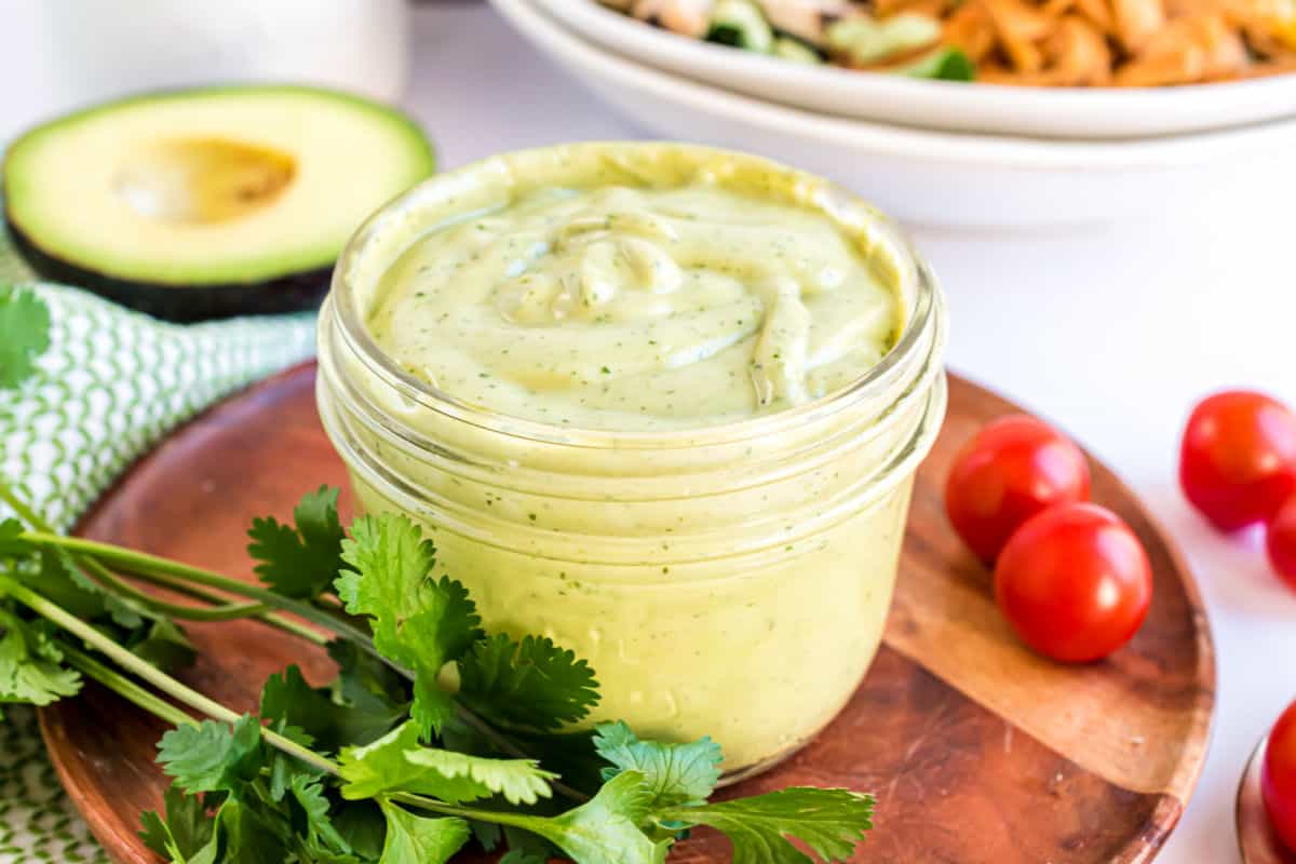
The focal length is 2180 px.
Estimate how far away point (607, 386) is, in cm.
29.6
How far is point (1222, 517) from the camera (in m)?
0.384
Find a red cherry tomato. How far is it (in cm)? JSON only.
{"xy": [1075, 582], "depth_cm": 33.8}
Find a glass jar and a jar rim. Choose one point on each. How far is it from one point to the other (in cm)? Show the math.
Glass jar: pixel (660, 513), depth ≈ 28.7 cm
Jar rim: pixel (657, 436), depth ≈ 28.1 cm
Gap in the image plane ≈ 1.0 cm
Depth gap = 28.7 − 28.1 = 0.6 cm
Total distance = √(gap in the image plane² + depth gap²) = √(1.0² + 0.6²) = 1.2 cm
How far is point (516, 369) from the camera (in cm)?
29.7
